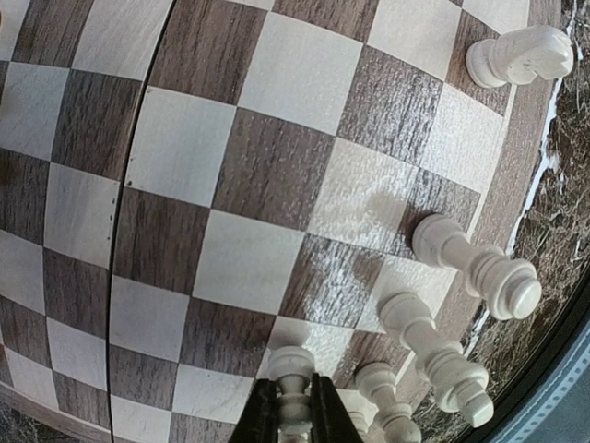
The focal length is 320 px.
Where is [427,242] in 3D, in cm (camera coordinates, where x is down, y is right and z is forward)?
(0.6, 4.5, 9.4)

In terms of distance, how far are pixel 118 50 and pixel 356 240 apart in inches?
3.76

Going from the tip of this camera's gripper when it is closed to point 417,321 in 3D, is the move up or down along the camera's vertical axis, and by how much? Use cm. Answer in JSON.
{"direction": "up", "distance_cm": 2.1}

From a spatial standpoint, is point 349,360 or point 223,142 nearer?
point 223,142

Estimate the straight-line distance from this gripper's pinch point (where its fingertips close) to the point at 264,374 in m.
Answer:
0.022

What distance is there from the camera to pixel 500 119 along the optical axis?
9.4 centimetres

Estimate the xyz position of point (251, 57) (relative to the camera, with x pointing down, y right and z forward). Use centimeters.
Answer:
(-4.7, -1.0, 8.1)

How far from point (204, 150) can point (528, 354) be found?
241 mm

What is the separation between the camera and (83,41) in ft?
0.240

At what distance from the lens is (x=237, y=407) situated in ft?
0.379

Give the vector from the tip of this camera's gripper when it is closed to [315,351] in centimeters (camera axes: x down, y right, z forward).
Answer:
(-0.7, 0.8, 1.8)

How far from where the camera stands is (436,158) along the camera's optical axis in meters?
0.095

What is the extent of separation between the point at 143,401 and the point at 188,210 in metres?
0.088

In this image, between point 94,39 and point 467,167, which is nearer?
point 94,39

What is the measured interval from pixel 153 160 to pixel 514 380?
10.36 inches

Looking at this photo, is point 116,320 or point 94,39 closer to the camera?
point 94,39

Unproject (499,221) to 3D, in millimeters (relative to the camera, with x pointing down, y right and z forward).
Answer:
(0, 83, 105)

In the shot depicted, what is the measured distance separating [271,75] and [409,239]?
6.9cm

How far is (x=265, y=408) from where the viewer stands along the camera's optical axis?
0.231ft

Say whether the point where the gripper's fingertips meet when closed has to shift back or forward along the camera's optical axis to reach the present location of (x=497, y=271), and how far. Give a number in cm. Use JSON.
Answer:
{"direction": "back", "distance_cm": 2.9}

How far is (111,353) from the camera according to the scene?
4.05 inches

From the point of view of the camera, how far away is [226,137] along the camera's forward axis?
8.7 cm

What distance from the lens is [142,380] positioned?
10.8 centimetres

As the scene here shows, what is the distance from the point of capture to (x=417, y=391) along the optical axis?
125 millimetres

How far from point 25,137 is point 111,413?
121 mm
